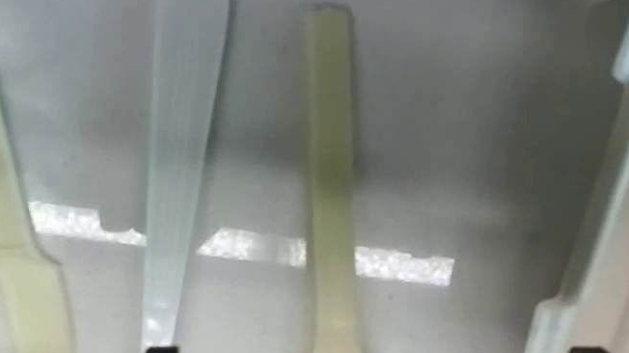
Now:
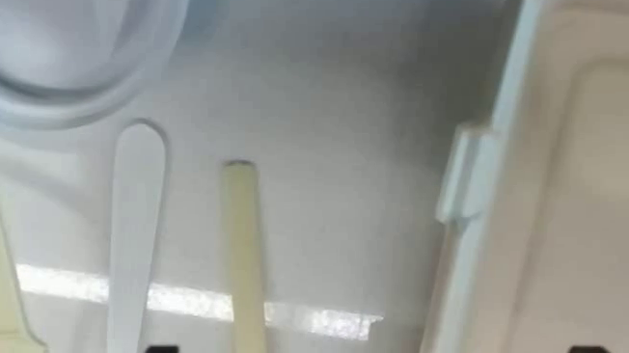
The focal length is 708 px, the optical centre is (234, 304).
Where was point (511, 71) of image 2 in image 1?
out of view
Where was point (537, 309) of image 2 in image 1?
out of view
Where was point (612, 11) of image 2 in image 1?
out of view
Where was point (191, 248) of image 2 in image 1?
[260, 129]
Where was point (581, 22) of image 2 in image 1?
out of view
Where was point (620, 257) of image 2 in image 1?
out of view
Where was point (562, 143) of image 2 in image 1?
out of view
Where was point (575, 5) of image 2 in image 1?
out of view
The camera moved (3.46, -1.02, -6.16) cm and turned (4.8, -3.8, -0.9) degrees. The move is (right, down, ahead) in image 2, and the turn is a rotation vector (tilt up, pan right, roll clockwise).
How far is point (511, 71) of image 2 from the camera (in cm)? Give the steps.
Same point in image 1: out of view, so can't triangulate
Depth ≈ 22.6 cm
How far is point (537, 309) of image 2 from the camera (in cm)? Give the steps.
Same point in image 1: out of view, so can't triangulate
Depth ≈ 25.2 cm
